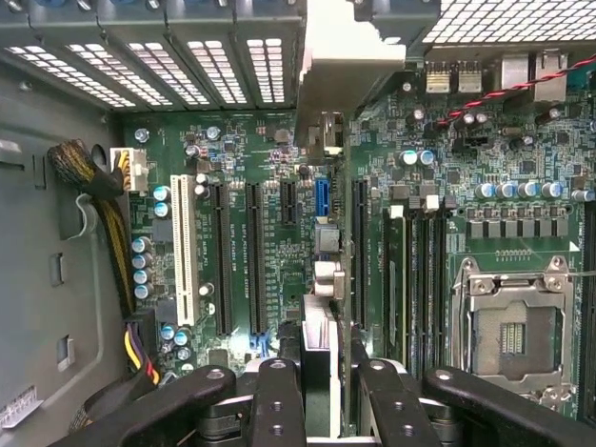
Q1. Which is the more faraway one, the gpu at <317, 346> or the board at <280, 233>? Tell me briefly.
A1. The board.

Q2. Depth reading at the spot at pixel <140, 145>? A rough figure will do. Tell me briefly.
A2. Approximately 0.22 metres.

Q3. how far the board at <280, 233> from the gpu at <317, 346>
A rough figure will do. Tell me briefly.
A3. roughly 0.11 metres

Q4. Which has the lower depth value, the spot at pixel <251, 247> or the spot at pixel <191, 21>? Answer in a sentence.
A4. It's the spot at pixel <191, 21>.

Q5. Is the distance from the camera to the spot at pixel <277, 375> smaller than the distance from the camera to the spot at pixel <407, 129>? Write 1 for yes and 0 for no.
A5. 1

Q6. Work out how far the spot at pixel <557, 249> is from the camera's viewpoint. A rough figure will do. Tell me briefly.
A6. Depth: 0.23 metres.

